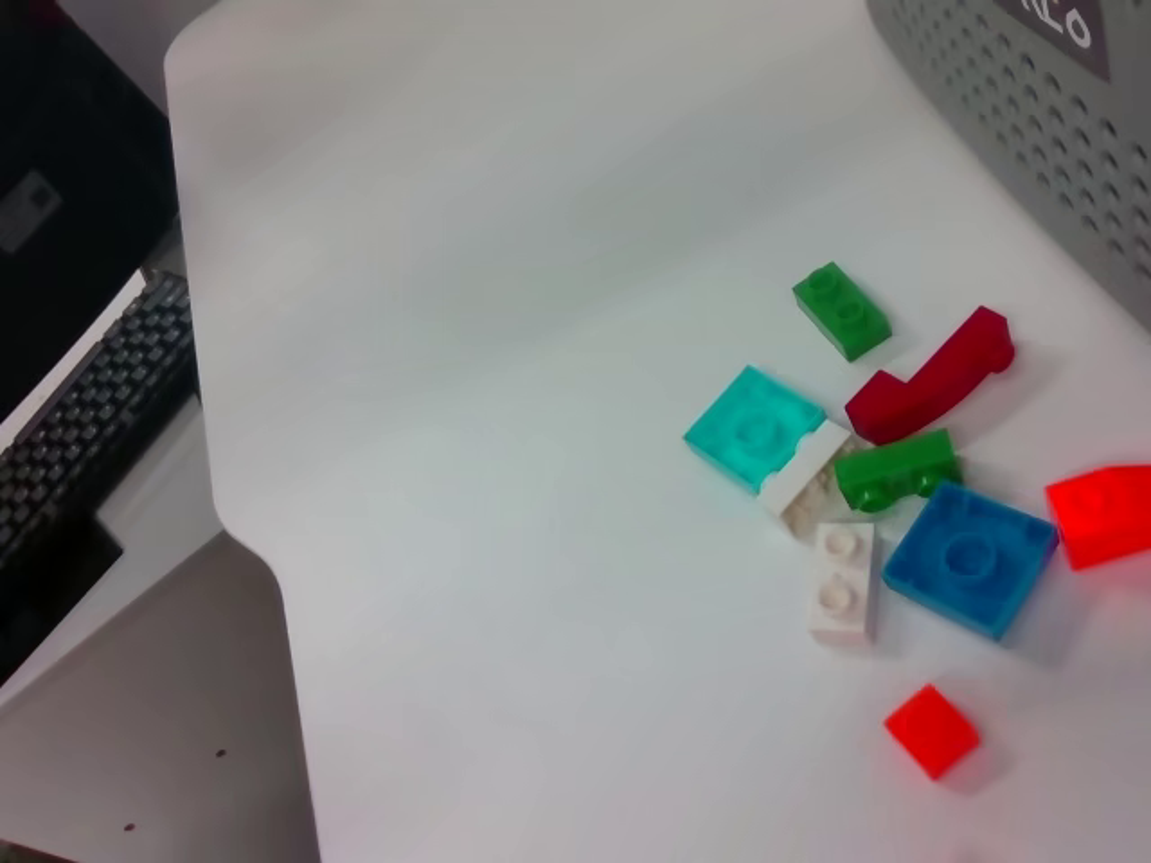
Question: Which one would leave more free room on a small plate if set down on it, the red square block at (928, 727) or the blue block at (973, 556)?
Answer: the red square block

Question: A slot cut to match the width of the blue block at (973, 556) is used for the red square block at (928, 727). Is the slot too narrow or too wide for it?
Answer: too wide

